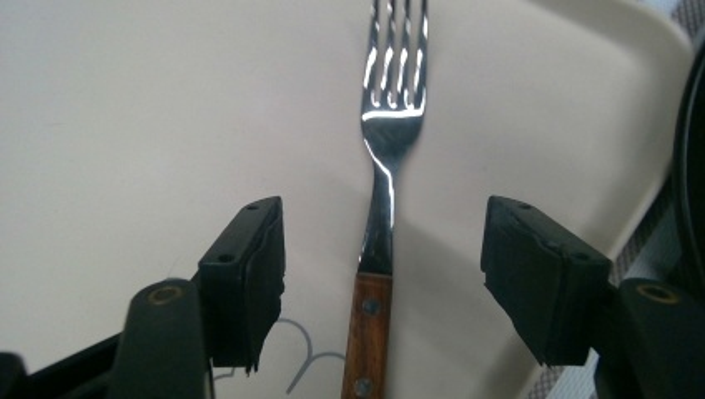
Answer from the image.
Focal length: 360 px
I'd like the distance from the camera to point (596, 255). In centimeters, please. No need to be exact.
7 centimeters
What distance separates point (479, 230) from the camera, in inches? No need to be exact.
5 inches
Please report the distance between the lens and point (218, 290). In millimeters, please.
65 millimeters
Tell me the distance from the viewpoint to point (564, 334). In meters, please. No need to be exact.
0.07 meters
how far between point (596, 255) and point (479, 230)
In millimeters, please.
65 millimeters
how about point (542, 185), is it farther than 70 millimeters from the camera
yes
